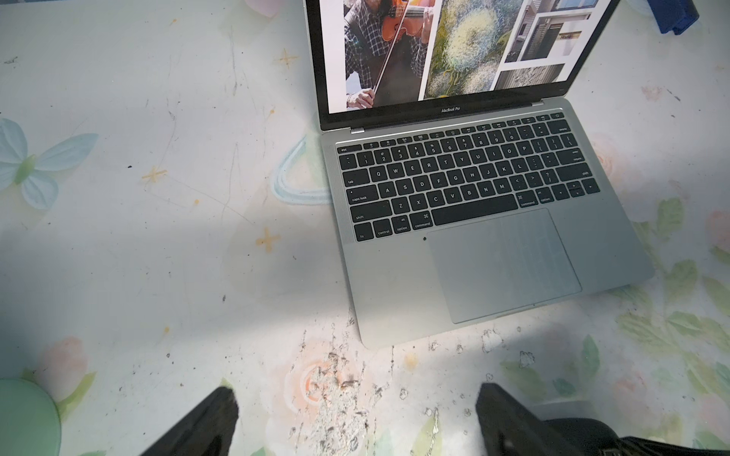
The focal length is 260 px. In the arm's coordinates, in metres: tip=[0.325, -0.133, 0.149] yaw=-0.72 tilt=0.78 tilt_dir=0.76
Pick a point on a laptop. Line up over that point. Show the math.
Laptop: pixel (485, 225)
Where the gripper would land: (343, 354)
Error right in the image ≈ 0.144 m
Error up in the image ≈ 0.115 m
Image right, in the arm's axes = (cos(yaw), sin(yaw)) = (cos(-0.72), sin(-0.72)) = (0.752, -0.659)
Image up, in the arm's axes = (-sin(yaw), cos(yaw)) = (0.659, 0.752)
Move = error right × image right + error up × image up = 0.144 × (0.752, -0.659) + 0.115 × (0.659, 0.752) = (0.184, -0.008) m
Goal = tip + move = (0.325, -0.133) + (0.184, -0.008) = (0.509, -0.141) m
Distance to move = √(0.184² + (-0.008)²) = 0.184 m
Lined up before the move (within 0.02 m)? 0.184 ≥ 0.02, so no
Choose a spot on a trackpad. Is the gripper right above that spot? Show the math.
Trackpad: pixel (503, 265)
Where the gripper would land: (343, 354)
Error right in the image ≈ 0.157 m
Error up in the image ≈ 0.075 m
Image right, in the arm's axes = (cos(yaw), sin(yaw)) = (cos(-0.72), sin(-0.72)) = (0.752, -0.659)
Image up, in the arm's axes = (-sin(yaw), cos(yaw)) = (0.659, 0.752)
Move = error right × image right + error up × image up = 0.157 × (0.752, -0.659) + 0.075 × (0.659, 0.752) = (0.167, -0.047) m
Goal = tip + move = (0.325, -0.133) + (0.167, -0.047) = (0.492, -0.180) m
Distance to move = √(0.167² + (-0.047)²) = 0.173 m
Lined up (within 0.02 m)? 0.173 ≥ 0.02, so no
